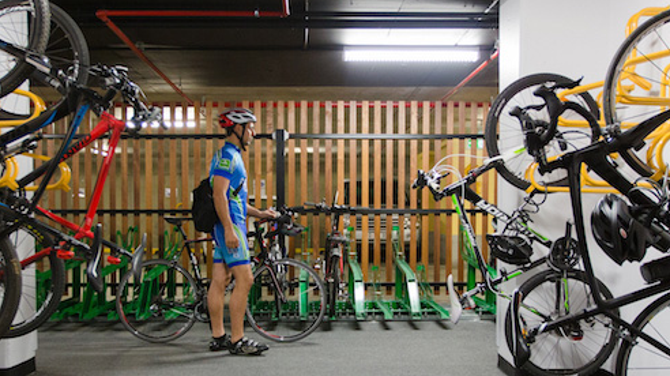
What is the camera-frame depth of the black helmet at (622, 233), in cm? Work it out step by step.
Opposite edges: (593, 209), (645, 254)
Real size across the view ≈ 21.8 cm
Size in pixels = √((645 - 593)² + (254 - 209)²) = 69 px
Focal length ≈ 610 px
Depth = focal length × real size / size in pixels = 610 × 21.8 / 69 = 192.7 cm
